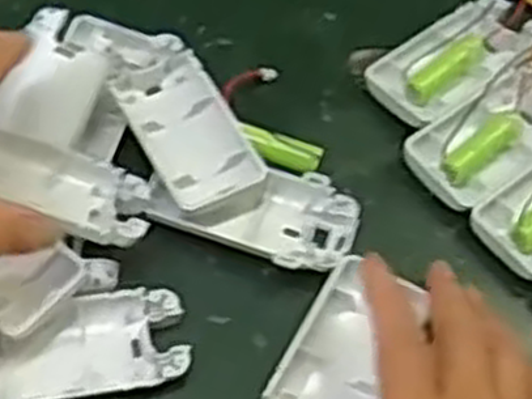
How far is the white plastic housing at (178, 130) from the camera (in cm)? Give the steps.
Opposite edges: (128, 48), (224, 203)
True span ≈ 8.8 cm
Span in pixels = √((224 − 128)² + (203 − 48)²) = 182 px
Focal length ≈ 1030 px
Depth = focal length × true span / span in pixels = 1030 × 8.8 / 182 = 49.8 cm
